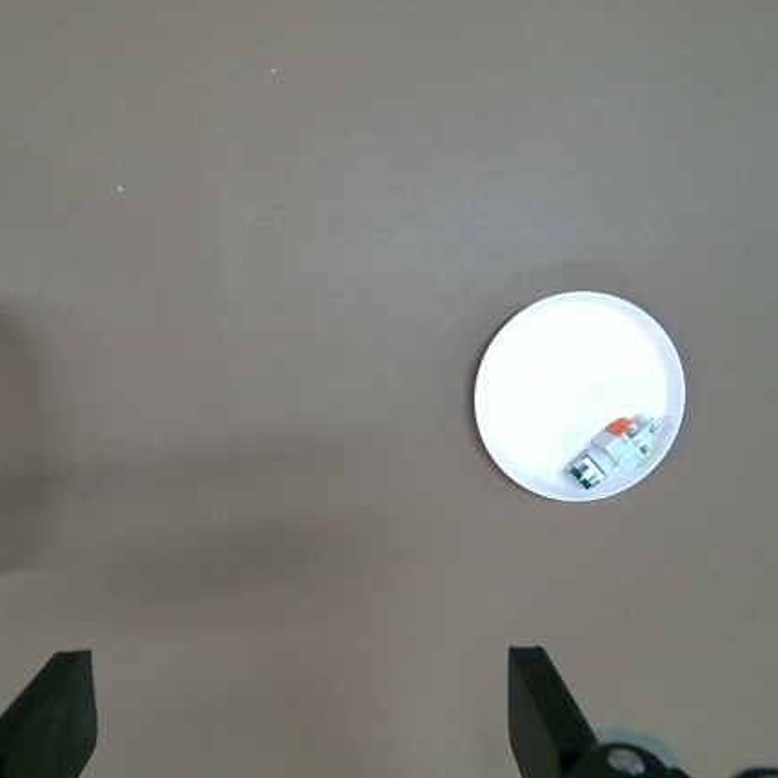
Q1. The white plate — how wide is it in reality?
[A] 11.4 centimeters
[B] 7.1 centimeters
[C] 18.4 centimeters
[D] 29.6 centimeters
A1. C

Q2. What distance is the white plate from the camera at?
[A] 173.1 centimeters
[B] 103.9 centimeters
[C] 62.4 centimeters
A2. C

